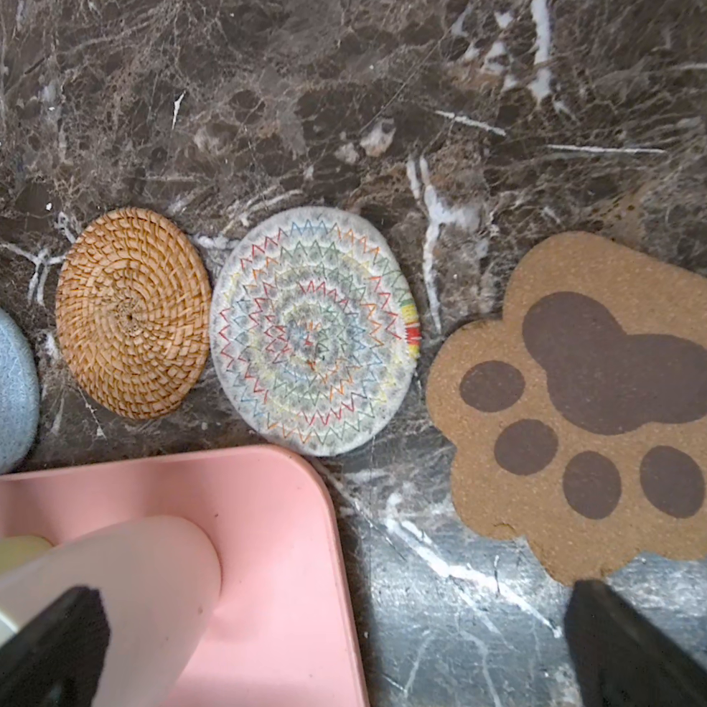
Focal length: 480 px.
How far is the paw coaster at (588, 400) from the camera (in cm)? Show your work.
Actual size ≈ 11.7 cm
Opposite edges: (542, 563), (659, 262)
Size in pixels = √((659 − 542)² + (563 − 262)²) = 323 px
Depth = focal length × actual size ÷ size in pixels = 480 × 11.7 ÷ 323 = 17.4 cm
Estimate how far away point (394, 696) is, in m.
0.228
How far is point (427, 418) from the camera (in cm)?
21.4
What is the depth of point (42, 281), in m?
0.291
